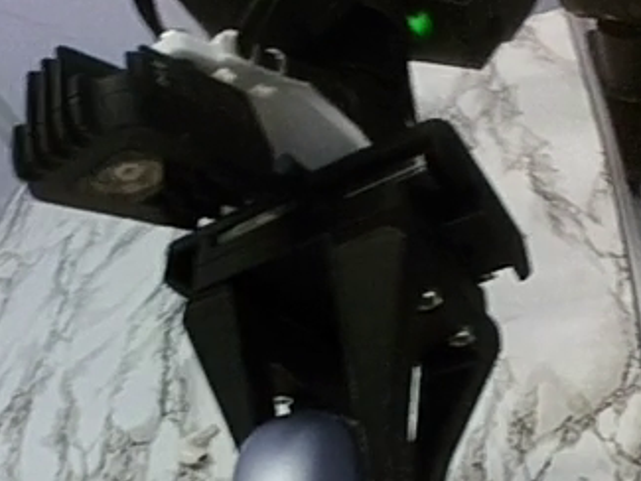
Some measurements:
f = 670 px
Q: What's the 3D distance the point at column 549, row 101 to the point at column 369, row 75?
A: 33 cm
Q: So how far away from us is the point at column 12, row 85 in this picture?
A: 84 cm
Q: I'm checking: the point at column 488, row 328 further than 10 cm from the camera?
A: yes
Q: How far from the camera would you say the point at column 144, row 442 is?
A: 42 cm
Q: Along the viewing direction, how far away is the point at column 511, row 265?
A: 19 cm
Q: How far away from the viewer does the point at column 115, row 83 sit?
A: 12 cm
